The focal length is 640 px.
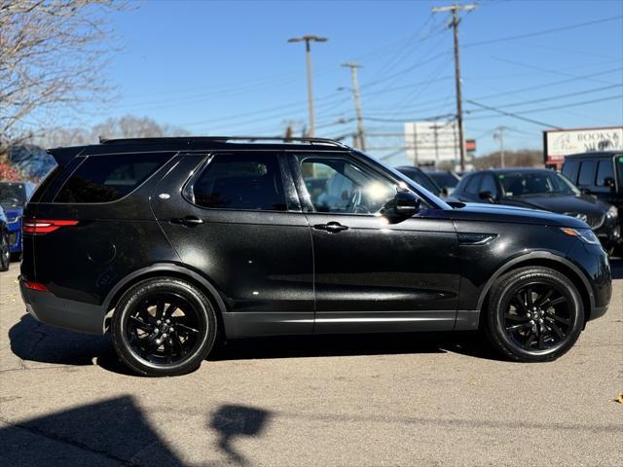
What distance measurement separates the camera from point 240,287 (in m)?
5.09

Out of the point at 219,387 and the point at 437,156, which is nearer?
the point at 219,387

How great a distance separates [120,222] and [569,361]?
391 cm

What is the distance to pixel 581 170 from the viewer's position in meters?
13.1

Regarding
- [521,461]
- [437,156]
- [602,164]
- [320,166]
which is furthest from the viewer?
[437,156]

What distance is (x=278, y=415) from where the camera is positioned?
14.2 ft

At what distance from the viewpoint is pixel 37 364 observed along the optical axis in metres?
5.64

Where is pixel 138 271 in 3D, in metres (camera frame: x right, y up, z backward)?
(-1.36, -0.30, -5.04)

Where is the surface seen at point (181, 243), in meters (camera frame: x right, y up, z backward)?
(-1.03, -0.08, -5.07)

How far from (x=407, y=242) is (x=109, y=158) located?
2535 mm

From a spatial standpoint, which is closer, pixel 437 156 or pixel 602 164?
pixel 602 164

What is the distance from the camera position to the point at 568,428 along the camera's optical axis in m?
4.03

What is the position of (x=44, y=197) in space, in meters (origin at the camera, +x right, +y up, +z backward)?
(-2.17, 0.30, -5.19)

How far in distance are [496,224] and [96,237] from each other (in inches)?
128

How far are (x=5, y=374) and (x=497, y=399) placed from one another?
13.1 ft

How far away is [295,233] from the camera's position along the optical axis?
511 cm

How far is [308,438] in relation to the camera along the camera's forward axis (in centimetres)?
395

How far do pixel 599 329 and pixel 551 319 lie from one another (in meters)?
1.38

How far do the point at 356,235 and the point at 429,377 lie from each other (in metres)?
1.26

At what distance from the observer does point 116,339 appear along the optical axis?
16.7 feet

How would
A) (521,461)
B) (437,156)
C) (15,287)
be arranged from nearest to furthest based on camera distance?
(521,461)
(15,287)
(437,156)

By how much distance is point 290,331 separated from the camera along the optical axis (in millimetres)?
5168
